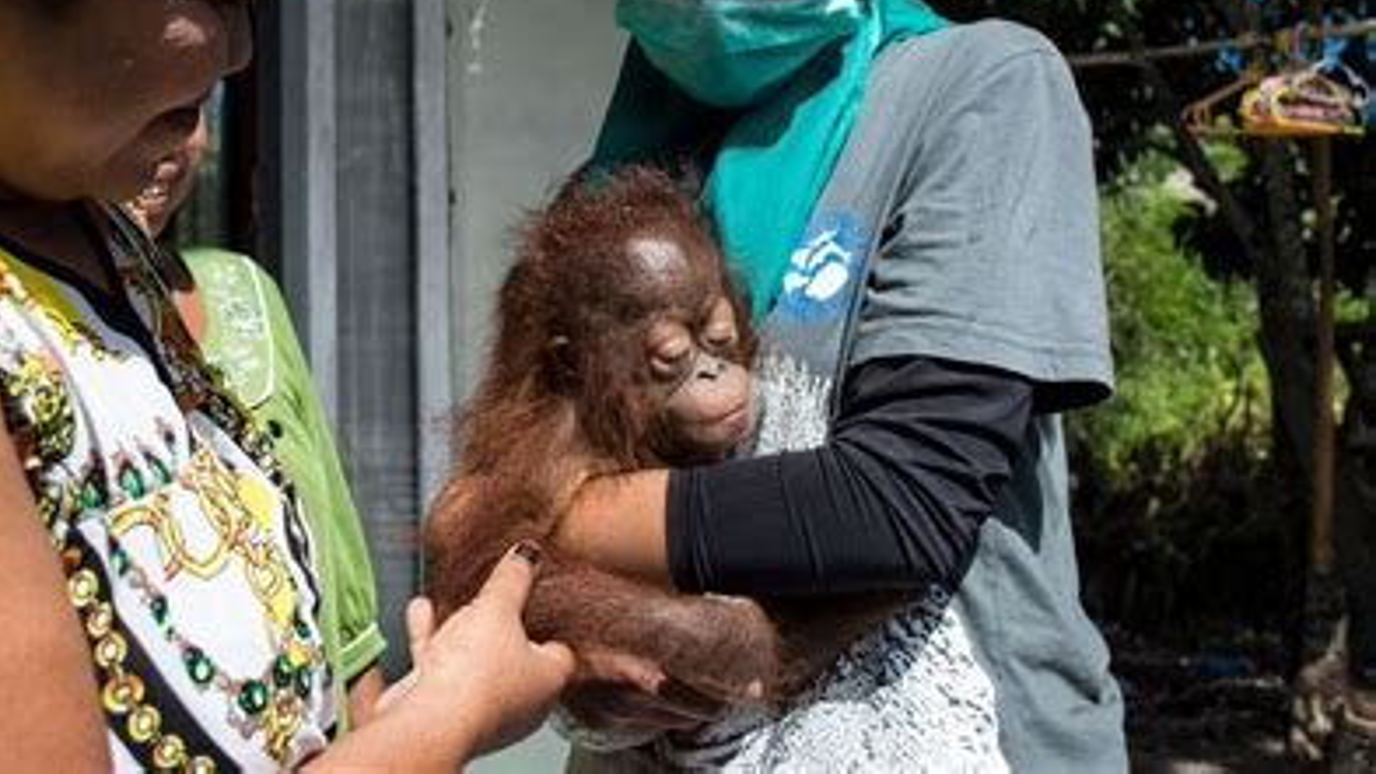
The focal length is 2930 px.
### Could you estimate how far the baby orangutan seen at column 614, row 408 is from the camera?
Roughly 1.82 m.

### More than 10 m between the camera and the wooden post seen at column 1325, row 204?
nope

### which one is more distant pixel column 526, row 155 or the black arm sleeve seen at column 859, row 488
That would be pixel column 526, row 155.

